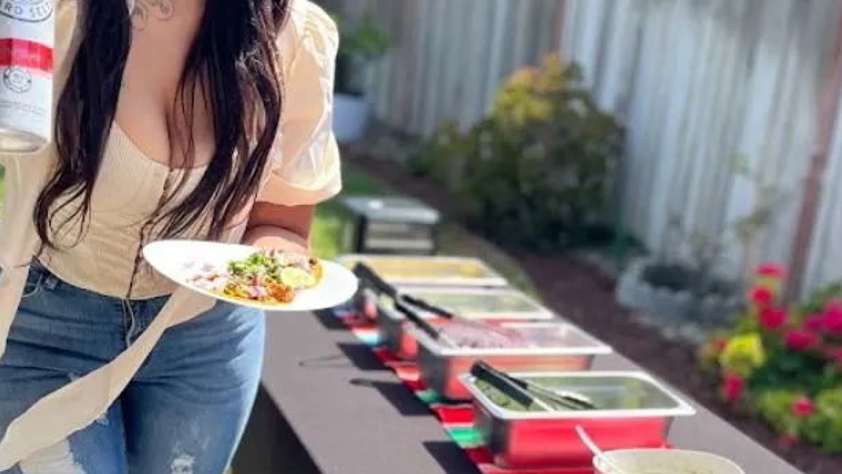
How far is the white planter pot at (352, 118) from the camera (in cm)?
893.0
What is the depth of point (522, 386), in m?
2.086
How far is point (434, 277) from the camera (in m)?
2.777
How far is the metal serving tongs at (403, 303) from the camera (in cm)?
247.8
